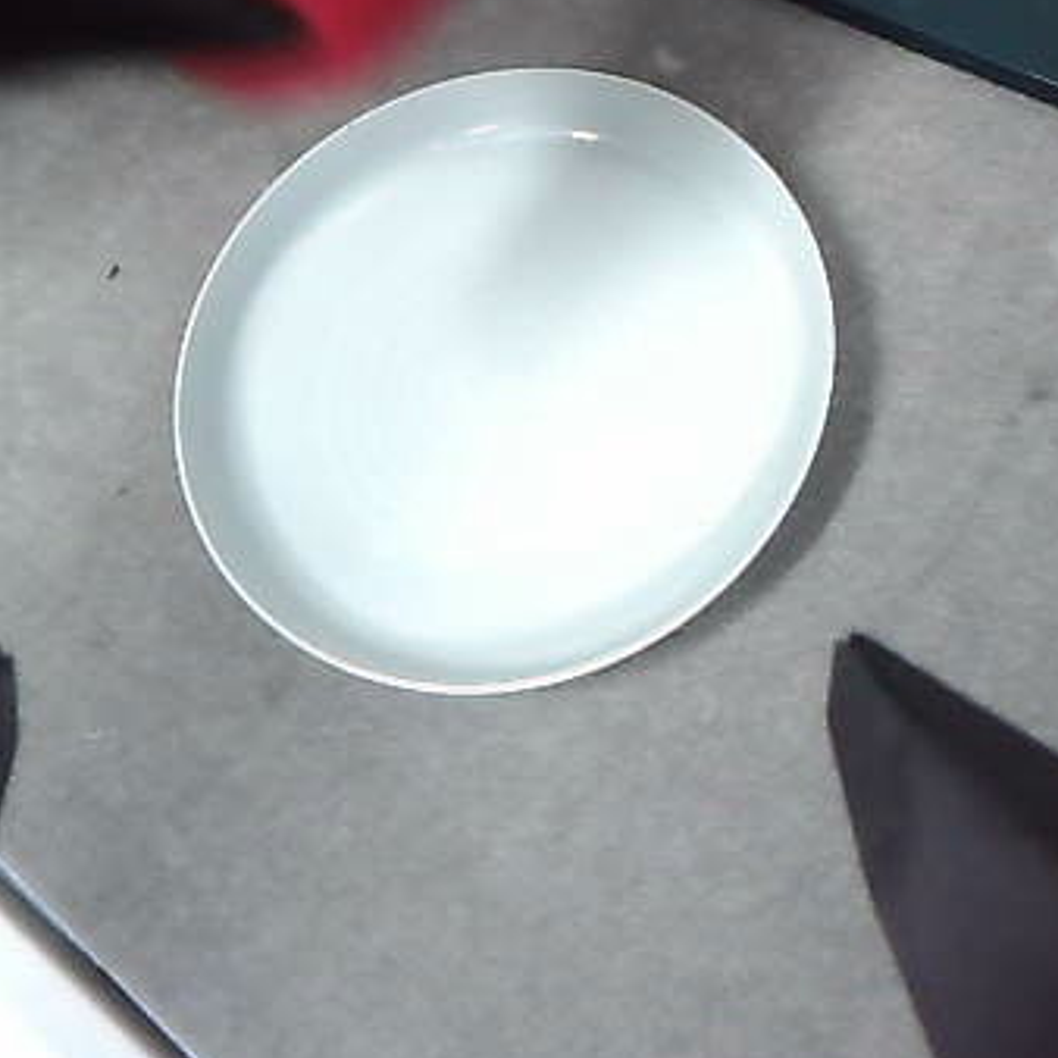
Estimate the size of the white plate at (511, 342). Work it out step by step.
True span: about 18.5 cm
Edge pixels: (179, 380), (831, 380)
Apparent span = 831 - 179 = 652 px
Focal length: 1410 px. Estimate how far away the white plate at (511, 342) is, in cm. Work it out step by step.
Distance from the camera = focal length * true span / apparent span = 1410 * 18.5 / 652 = 40.0 cm
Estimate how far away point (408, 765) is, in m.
0.366
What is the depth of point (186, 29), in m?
0.242
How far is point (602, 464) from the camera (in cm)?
37.9
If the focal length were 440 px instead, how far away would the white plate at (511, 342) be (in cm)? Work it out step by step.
Distance from the camera = focal length * true span / apparent span = 440 * 18.5 / 652 = 12.5 cm
